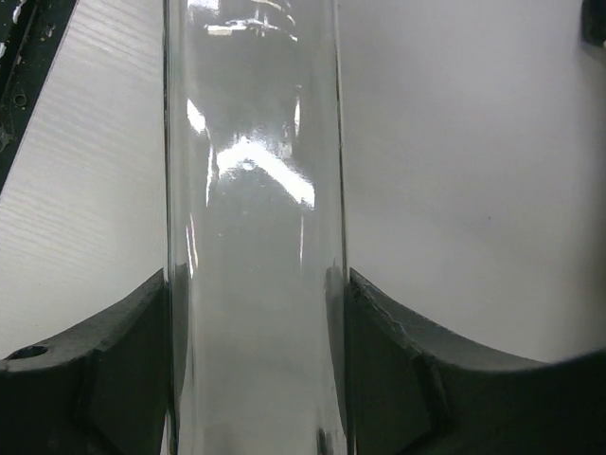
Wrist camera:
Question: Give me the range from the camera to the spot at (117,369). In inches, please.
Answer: 2.9 inches

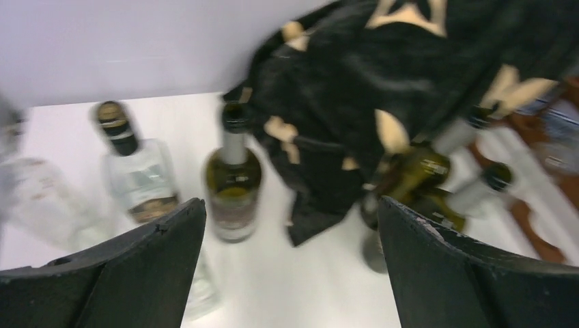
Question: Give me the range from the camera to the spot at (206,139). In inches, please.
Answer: 23.1 inches

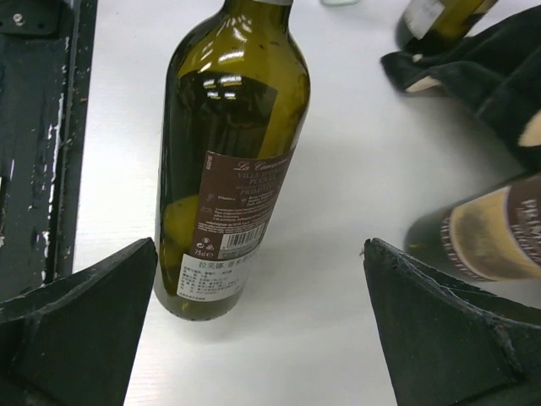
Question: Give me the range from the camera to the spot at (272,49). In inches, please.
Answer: 6.3 inches

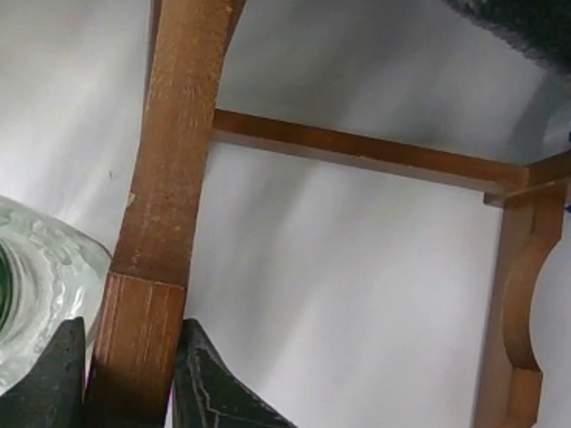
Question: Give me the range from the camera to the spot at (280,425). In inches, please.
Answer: 3.4 inches

